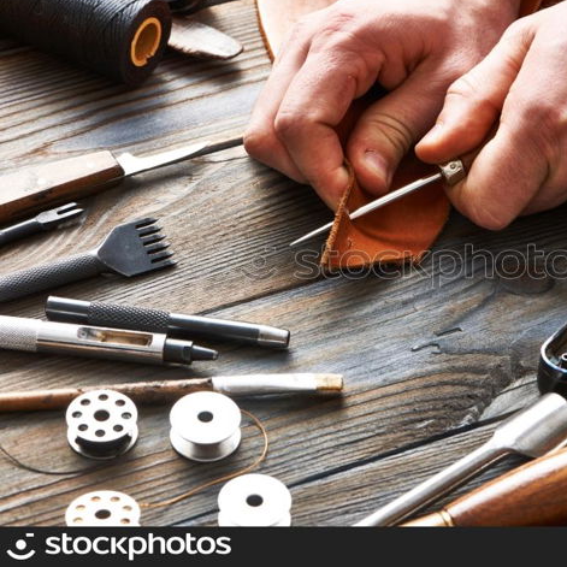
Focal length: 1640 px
The estimated width of the black handled tool seen at column 164, row 322 is 0.7cm.
Width-wise, the metal needle seen at column 442, row 175 comes in at 0.4cm.
Tip to tip, the black handled tool seen at column 164, row 322 measures about 8.7cm.
Taking depth into account, the metal needle seen at column 442, row 175 and the black handled tool seen at column 164, row 322 are 12.4cm apart.
In the real world, the longest dimension of the metal needle seen at column 442, row 175 is about 7.3cm.
Of the metal tool shaft seen at column 502, row 442 and the metal needle seen at column 442, row 175, the one in front from the camera's view is the metal tool shaft.
